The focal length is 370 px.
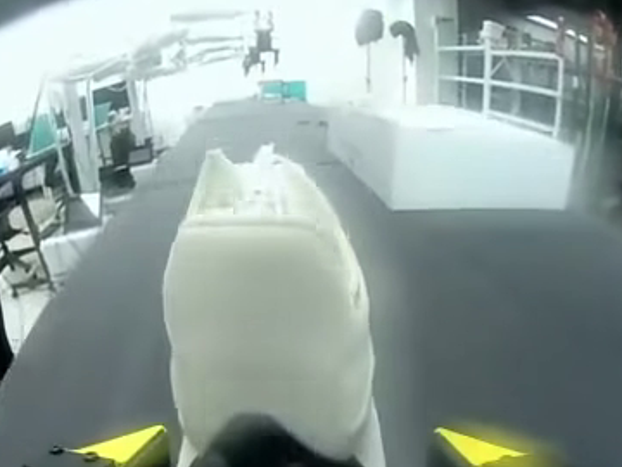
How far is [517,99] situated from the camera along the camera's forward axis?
3486mm

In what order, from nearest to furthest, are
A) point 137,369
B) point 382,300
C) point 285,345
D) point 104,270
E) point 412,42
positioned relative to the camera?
point 285,345 → point 137,369 → point 382,300 → point 104,270 → point 412,42

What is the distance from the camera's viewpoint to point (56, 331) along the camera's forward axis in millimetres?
231

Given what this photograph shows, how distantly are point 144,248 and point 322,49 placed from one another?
14.797 ft

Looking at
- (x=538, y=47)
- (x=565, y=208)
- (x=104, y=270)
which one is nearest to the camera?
(x=104, y=270)

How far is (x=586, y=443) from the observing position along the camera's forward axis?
4.95 inches

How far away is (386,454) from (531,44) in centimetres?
465.8

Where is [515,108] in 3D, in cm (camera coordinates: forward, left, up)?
(355.2, -230.7, 153.5)

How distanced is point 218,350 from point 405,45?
503.4cm

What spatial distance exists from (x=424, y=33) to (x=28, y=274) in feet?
16.698

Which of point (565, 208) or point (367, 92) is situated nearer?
point (565, 208)

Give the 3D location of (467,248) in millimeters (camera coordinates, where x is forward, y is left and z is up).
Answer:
(330, -151, -10)

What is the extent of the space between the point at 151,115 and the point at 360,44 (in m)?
2.631

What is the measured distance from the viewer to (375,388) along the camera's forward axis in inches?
7.06

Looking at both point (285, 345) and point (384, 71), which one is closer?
point (285, 345)

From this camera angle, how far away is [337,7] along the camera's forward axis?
402.5 centimetres

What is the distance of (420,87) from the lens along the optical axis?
14.969 ft

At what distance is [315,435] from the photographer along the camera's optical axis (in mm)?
101

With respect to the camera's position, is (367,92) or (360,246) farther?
(367,92)

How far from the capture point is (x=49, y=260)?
1.664 m

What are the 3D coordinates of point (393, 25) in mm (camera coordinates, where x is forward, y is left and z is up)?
(4163, -1056, 2784)

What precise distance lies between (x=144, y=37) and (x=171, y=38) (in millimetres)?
151

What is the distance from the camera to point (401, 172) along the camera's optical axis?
40.3 centimetres
